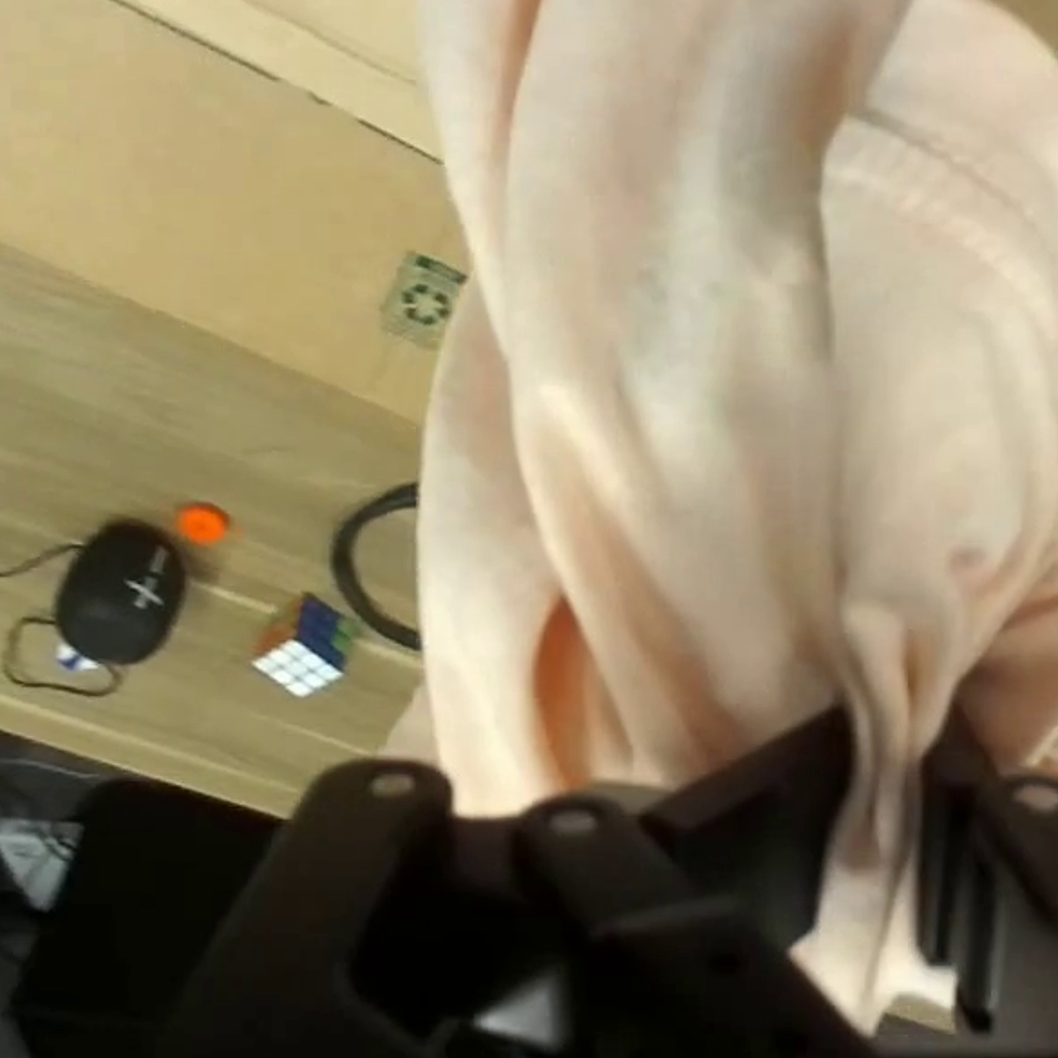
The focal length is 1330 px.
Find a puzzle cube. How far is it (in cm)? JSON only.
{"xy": [308, 635], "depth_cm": 118.1}
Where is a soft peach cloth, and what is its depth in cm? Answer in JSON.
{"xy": [872, 252], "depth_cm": 14.5}
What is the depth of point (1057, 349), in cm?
14.6
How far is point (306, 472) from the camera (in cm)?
110.1
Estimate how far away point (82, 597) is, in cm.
109.3
